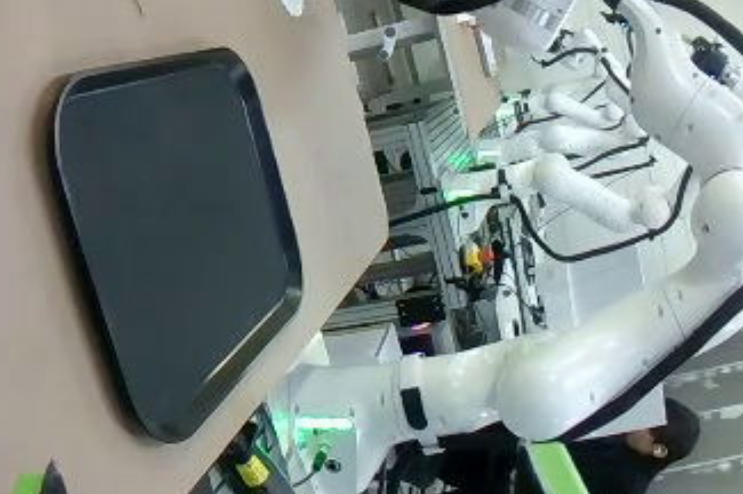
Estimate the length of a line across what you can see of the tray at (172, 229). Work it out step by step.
Actual size ≈ 26.3 cm
Opposite edges: (134, 65), (225, 398)
Size in the image = √((225 - 134)² + (398 - 65)²) = 345 px
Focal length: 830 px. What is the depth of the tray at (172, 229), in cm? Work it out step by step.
Depth = focal length · actual size / size in the image = 830 · 26.3 / 345 = 63.3 cm
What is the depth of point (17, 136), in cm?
47.8
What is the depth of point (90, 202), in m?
0.534
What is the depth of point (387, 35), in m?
2.441
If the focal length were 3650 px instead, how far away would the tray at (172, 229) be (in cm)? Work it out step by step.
Depth = focal length · actual size / size in the image = 3650 · 26.3 / 345 = 278.2 cm
